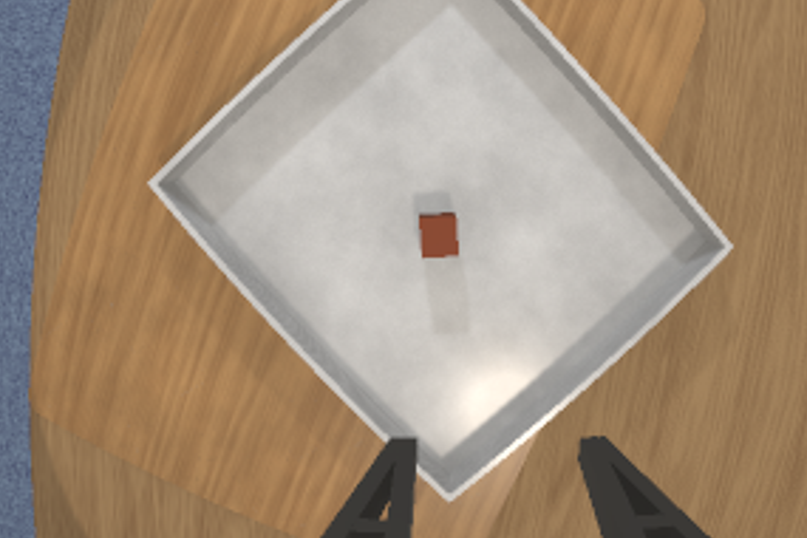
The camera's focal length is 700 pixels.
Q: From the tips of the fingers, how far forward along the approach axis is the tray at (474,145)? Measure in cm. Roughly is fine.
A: 33cm
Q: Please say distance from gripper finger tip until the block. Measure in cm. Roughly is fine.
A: 30cm
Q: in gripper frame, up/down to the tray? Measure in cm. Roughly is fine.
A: Up: 2cm
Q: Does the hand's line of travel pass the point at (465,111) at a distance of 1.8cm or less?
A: No
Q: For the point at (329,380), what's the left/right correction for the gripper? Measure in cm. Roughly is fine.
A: Left: 8cm
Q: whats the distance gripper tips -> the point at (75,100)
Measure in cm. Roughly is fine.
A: 43cm
